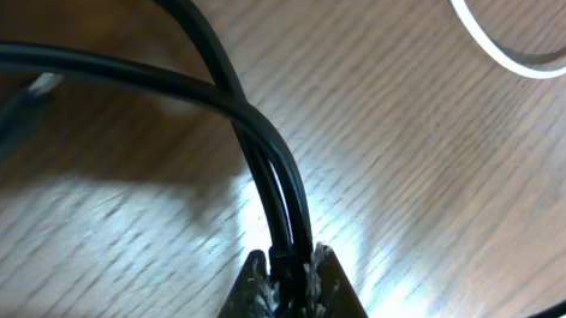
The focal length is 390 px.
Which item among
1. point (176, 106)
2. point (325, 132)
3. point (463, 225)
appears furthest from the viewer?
point (463, 225)

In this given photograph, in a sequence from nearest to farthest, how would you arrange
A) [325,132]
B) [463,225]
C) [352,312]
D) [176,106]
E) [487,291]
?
[352,312]
[176,106]
[325,132]
[463,225]
[487,291]

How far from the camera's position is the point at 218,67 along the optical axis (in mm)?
82

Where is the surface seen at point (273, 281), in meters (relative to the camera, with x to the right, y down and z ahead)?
(-0.002, 0.028, 0.089)

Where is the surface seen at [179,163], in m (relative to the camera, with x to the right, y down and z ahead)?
(-0.027, 0.001, 0.102)

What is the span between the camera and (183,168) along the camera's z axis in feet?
0.34

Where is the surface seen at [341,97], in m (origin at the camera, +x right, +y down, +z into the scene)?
(0.017, -0.018, 0.115)

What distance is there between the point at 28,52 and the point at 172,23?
3.0 centimetres

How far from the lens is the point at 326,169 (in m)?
0.12

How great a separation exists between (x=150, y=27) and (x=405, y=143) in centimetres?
8.8

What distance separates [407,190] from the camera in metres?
0.14

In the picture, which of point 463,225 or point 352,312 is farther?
point 463,225

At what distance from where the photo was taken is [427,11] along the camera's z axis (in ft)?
0.37

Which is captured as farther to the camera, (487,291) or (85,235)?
(487,291)

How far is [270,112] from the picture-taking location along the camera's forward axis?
4.23 inches

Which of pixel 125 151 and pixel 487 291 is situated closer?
pixel 125 151

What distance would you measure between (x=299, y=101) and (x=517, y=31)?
8.3 cm

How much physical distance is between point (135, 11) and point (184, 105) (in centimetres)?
2.4

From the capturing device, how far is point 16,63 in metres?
0.07

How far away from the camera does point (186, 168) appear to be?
0.10 meters

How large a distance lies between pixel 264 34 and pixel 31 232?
0.246ft

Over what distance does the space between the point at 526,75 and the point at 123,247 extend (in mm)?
146

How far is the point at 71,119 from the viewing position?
0.09m
